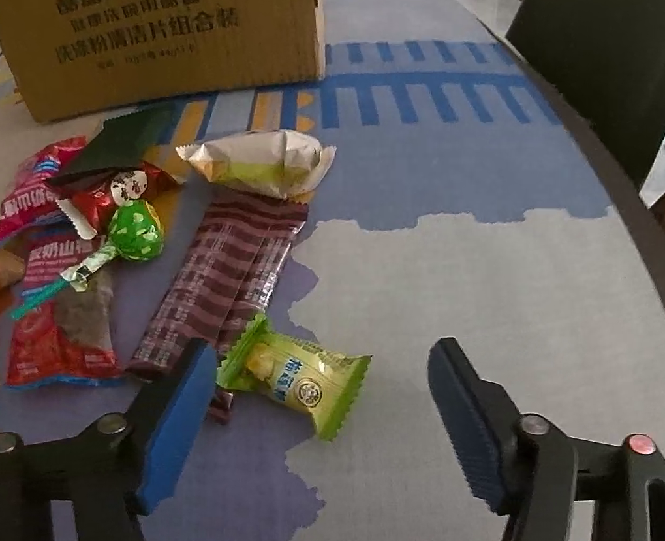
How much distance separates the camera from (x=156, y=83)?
0.740 ft

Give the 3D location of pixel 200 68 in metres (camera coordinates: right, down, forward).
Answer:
(-0.083, -0.125, 0.220)

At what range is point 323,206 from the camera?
0.583ft

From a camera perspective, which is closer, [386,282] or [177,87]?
[386,282]

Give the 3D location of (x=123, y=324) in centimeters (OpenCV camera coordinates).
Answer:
(-8.4, 2.3, 14.6)

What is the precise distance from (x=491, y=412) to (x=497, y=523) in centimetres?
5.5

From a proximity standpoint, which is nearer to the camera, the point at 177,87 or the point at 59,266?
the point at 59,266

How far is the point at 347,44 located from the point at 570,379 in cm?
27.1

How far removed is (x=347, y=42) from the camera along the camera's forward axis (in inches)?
10.92

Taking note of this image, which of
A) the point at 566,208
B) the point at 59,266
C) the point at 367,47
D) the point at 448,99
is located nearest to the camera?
the point at 59,266

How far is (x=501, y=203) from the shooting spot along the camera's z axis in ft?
0.572

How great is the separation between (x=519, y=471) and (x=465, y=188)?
14.1 cm

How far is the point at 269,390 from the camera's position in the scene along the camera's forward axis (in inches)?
4.72

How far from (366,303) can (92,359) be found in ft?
0.348

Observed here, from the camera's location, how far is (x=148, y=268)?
0.161 metres

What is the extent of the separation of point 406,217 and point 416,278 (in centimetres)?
3.1

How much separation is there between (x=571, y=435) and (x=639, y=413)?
0.034 metres

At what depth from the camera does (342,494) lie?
11.0 cm

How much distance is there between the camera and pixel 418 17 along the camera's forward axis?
307 mm

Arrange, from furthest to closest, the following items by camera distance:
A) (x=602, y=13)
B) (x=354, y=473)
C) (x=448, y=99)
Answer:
(x=602, y=13) → (x=448, y=99) → (x=354, y=473)

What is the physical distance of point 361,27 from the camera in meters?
0.296

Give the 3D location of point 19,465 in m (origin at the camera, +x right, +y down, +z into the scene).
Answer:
(-0.063, 0.042, 0.056)

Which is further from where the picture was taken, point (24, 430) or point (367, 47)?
point (367, 47)
